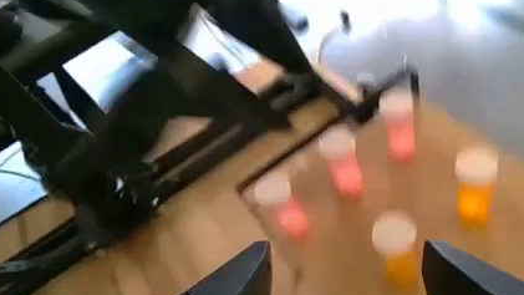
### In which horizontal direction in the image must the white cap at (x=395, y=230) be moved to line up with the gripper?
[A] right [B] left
B

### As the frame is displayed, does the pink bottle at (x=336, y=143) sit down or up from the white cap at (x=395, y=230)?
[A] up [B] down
A

